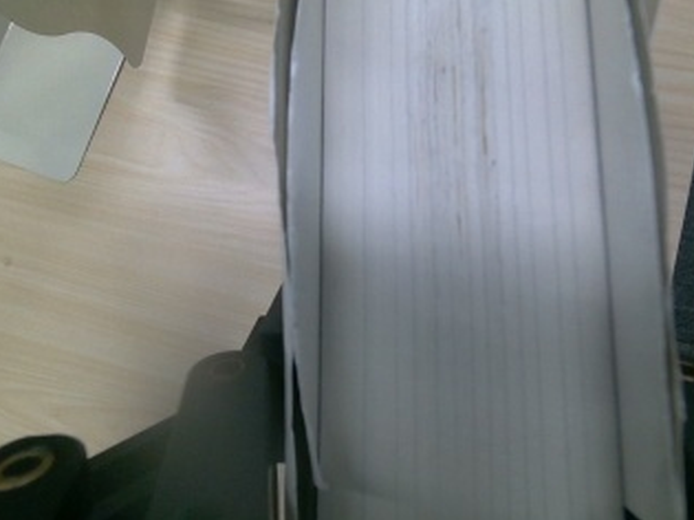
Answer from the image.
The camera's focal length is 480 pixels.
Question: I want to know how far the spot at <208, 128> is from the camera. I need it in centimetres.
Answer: I'd estimate 30.7 cm.

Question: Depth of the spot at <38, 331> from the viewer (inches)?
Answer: Its depth is about 12.1 in.

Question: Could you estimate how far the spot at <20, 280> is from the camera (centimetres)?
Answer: Maybe 31.3 cm.

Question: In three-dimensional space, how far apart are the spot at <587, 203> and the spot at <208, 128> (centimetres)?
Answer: Best guess: 28.1 cm.

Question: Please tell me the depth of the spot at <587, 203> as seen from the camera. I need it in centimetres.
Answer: Estimated at 6.4 cm.

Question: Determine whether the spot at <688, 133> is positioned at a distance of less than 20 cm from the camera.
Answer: no

